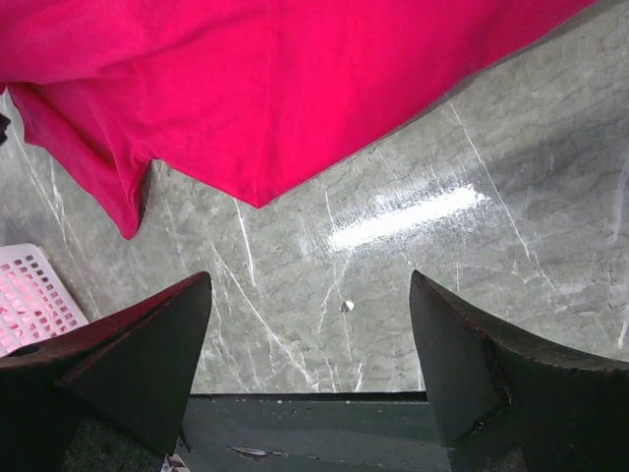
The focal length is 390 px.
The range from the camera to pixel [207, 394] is 41.8 centimeters.
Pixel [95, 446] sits 7.5 centimeters from the camera.
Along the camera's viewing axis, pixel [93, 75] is 28.2 centimeters out.
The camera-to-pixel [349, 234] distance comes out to 23.5 centimeters.
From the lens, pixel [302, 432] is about 34.8 centimeters away.
